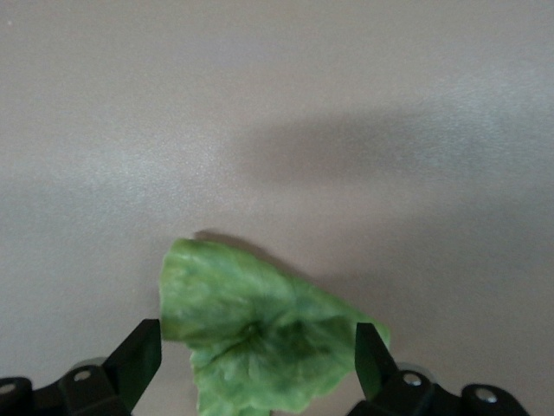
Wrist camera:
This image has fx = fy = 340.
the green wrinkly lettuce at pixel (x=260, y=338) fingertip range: 4 millimeters
